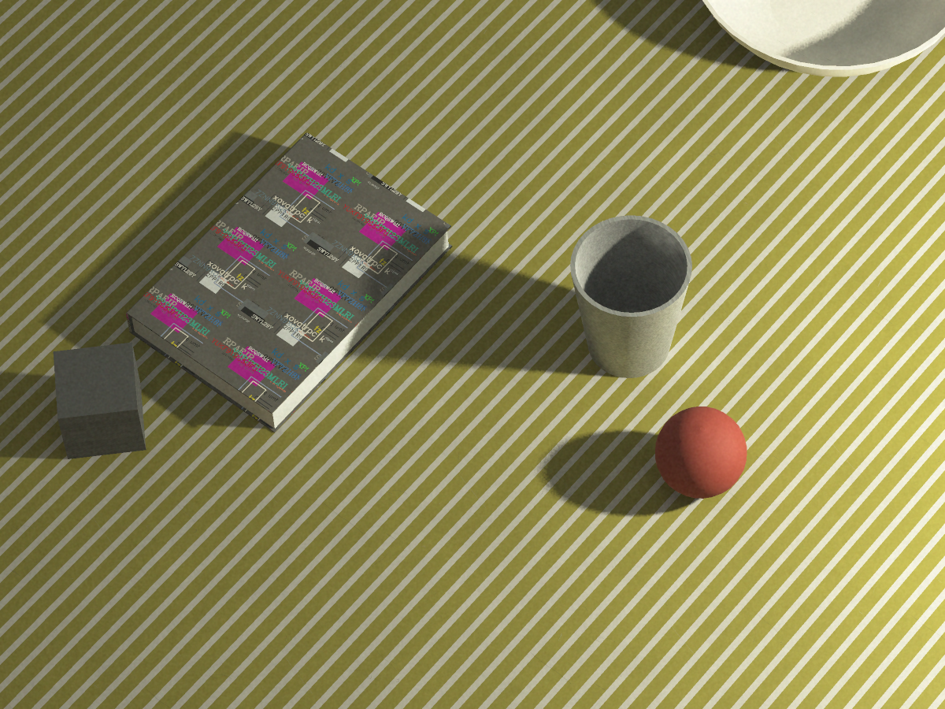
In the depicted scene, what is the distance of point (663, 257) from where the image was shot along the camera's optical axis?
2114 mm

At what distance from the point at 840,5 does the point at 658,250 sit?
11.11 inches

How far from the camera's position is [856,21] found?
2284mm

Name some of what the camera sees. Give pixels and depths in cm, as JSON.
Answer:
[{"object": "ball", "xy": [701, 452], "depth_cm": 205.0}, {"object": "book", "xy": [290, 281], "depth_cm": 215.8}]

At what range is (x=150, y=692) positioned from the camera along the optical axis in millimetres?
2032

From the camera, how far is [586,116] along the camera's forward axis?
225.2 centimetres

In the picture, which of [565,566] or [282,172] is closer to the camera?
[565,566]

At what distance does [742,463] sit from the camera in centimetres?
206.6

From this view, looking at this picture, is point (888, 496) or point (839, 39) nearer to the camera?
point (888, 496)

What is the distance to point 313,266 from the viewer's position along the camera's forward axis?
216.4 cm

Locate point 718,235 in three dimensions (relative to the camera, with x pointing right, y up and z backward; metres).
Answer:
(0.161, 0.078, -2.199)

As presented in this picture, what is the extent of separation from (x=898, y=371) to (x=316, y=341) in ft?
1.213

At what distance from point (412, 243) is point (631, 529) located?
0.796 ft

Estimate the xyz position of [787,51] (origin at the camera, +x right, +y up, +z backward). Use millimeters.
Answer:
(212, 204, -2267)

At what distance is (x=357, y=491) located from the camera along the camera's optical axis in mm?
2103

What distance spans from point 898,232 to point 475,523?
0.349 meters

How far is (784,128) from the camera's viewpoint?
2.243 m

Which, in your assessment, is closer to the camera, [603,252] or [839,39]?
[603,252]
